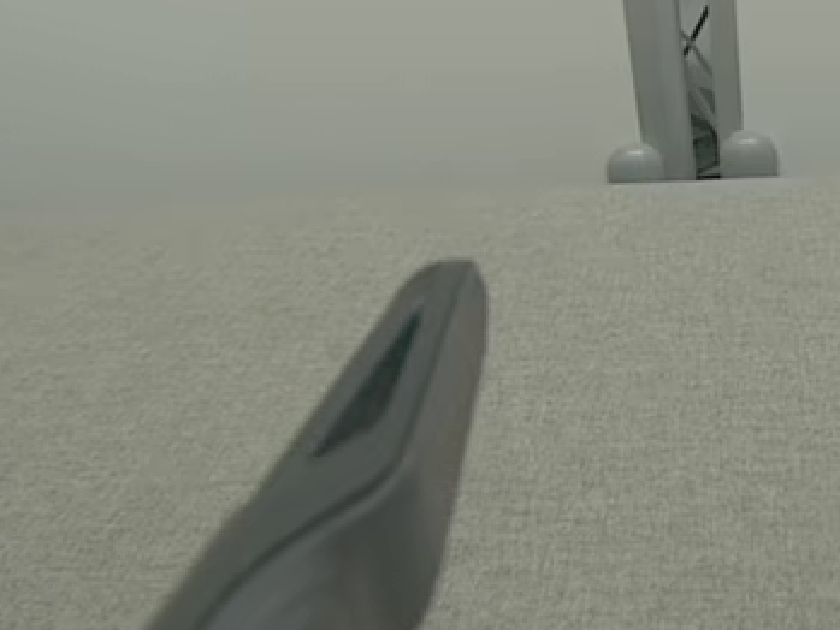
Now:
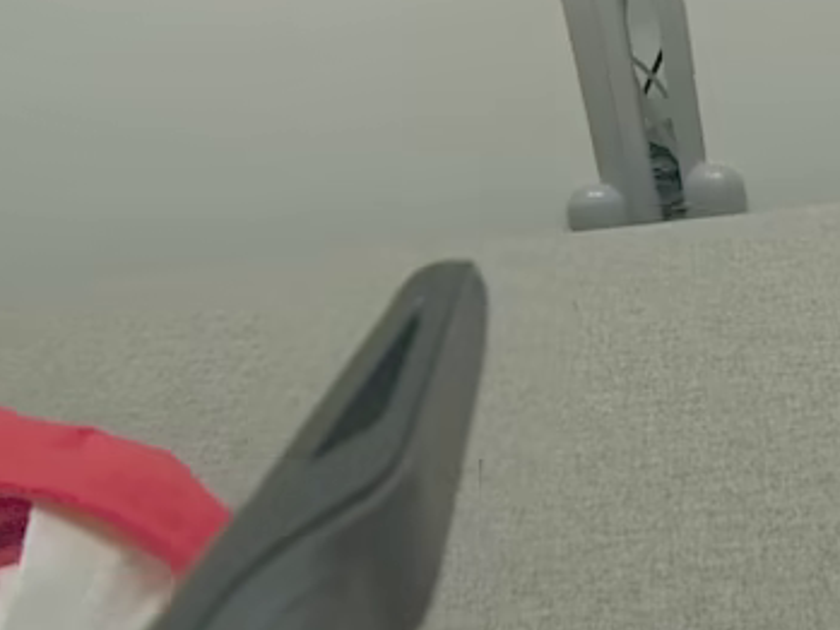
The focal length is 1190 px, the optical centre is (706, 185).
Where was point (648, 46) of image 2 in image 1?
[692, 12]
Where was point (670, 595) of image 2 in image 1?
[718, 492]
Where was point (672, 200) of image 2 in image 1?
[707, 164]
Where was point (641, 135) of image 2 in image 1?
[683, 98]
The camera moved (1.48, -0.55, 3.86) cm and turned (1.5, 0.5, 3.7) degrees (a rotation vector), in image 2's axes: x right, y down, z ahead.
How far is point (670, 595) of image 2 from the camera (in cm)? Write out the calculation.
In image 1: (718, 492)
Lens distortion: small
With the camera's turn undone = (718, 492) rotated by (-1.5, -0.5, -3.7) degrees = (729, 524)
Shift in y = 524 − 595 = -71 px
Pixels from centre = 524 − 185 = 339 px
Depth = (focal length × move down − pixels from centre × move ahead) ÷ shift = (1190 × (-0.55) − 339 × 3.86) ÷ (-71) = (-654.5 − 1308.54) ÷ (-71) = -1963.04 ÷ (-71) = 27.6 cm
